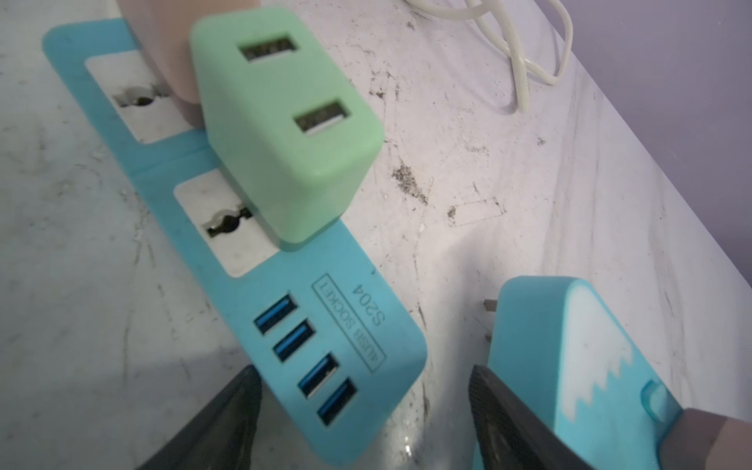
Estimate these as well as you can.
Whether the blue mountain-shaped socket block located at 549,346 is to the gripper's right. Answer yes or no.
Yes.
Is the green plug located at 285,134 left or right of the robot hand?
Looks like left.
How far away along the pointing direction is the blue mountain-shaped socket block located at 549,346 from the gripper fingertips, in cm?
Still 1 centimeter.
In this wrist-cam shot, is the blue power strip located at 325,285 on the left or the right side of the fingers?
Left, judging by the image.
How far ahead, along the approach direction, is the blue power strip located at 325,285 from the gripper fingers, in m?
0.01 meters.
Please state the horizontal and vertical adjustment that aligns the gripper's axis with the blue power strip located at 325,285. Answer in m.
You'd move 0.01 meters to the left and 0.03 meters up.
